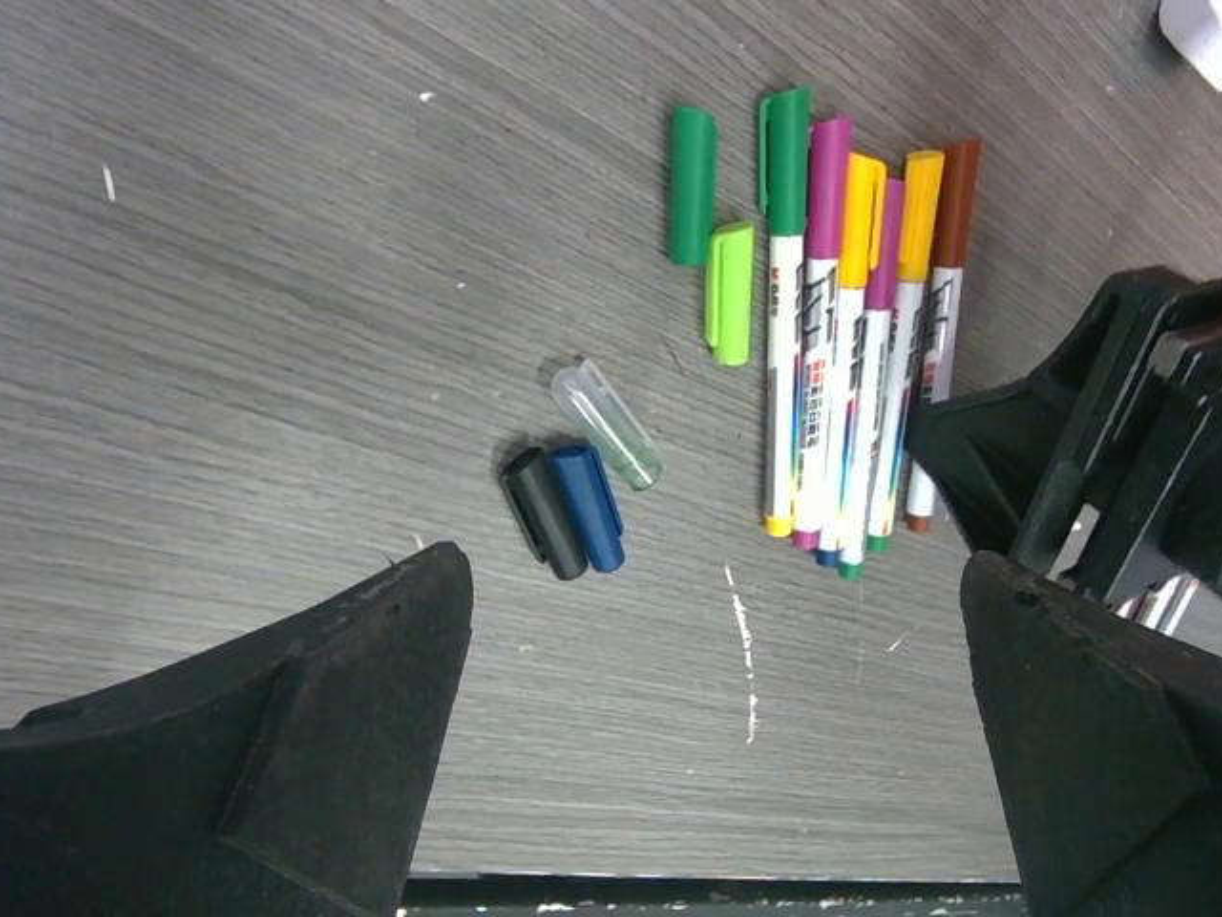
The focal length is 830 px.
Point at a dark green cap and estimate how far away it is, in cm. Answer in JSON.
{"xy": [785, 106], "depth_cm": 23.2}
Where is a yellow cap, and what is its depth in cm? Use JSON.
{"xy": [927, 161], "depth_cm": 26.2}
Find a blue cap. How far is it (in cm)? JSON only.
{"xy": [577, 467], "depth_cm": 23.5}
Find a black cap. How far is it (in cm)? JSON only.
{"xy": [533, 491], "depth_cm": 23.1}
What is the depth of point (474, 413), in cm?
22.7
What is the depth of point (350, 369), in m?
0.208
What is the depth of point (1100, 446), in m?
0.207
